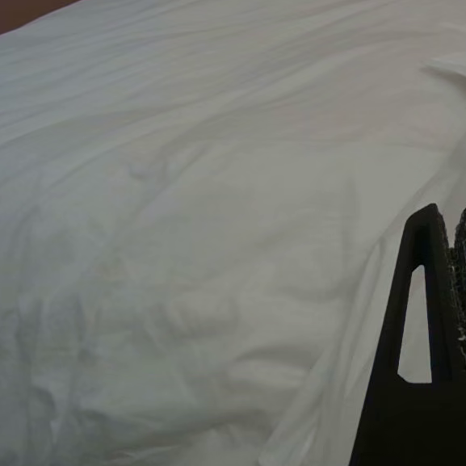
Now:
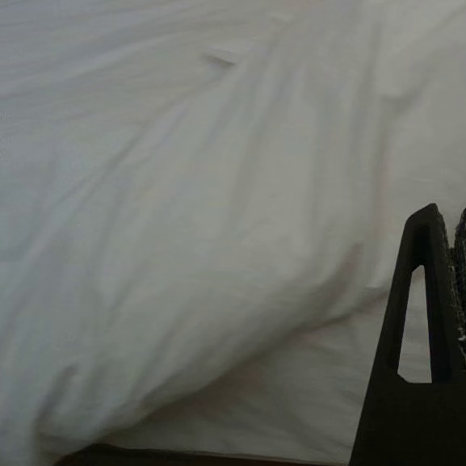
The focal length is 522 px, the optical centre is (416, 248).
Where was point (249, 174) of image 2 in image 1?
out of view
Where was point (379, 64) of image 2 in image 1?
out of view
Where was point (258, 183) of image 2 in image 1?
out of view
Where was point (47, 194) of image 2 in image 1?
[354, 225]
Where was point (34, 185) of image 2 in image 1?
[335, 215]
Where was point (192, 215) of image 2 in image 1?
out of view
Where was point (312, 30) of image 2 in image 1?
out of view
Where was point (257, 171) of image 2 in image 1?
out of view
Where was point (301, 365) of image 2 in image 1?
out of view
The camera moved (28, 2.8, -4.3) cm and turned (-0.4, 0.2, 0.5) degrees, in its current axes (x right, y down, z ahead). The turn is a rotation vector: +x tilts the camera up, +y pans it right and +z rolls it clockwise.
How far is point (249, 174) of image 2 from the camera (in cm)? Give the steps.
Match in image 1: out of view, so can't triangulate
Depth by eye: about 39.6 cm
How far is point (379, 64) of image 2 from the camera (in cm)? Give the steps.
Match in image 1: out of view, so can't triangulate
Depth by eye: about 40.1 cm
